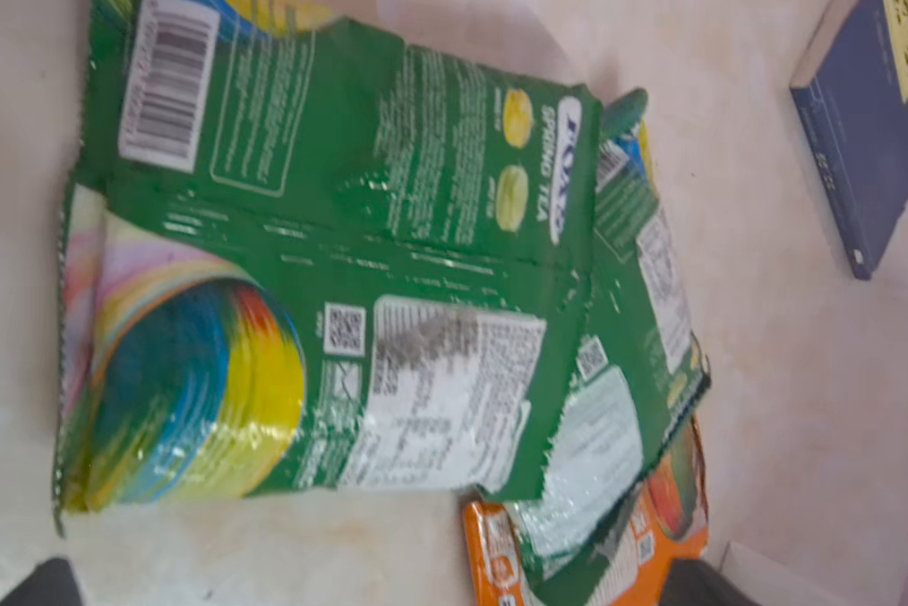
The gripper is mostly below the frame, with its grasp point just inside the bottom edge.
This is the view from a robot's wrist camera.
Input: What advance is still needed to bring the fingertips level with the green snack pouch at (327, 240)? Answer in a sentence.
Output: Measured along the approach axis, the fingertips are short of the green snack pouch at (327, 240) by 8.1 centimetres.
